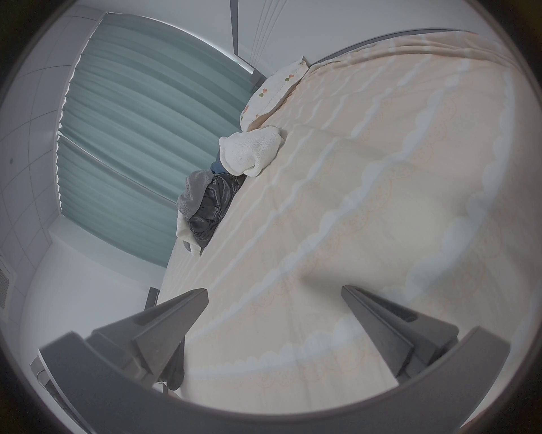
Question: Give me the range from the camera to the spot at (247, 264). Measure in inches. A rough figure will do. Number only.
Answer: 8

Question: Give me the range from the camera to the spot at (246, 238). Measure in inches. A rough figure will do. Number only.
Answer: 9

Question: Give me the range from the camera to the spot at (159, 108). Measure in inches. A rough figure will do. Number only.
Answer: 40

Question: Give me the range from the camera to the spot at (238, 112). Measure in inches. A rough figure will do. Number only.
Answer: 50

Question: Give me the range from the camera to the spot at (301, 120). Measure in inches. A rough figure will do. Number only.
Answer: 11

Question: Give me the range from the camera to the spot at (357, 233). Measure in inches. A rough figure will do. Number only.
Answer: 4

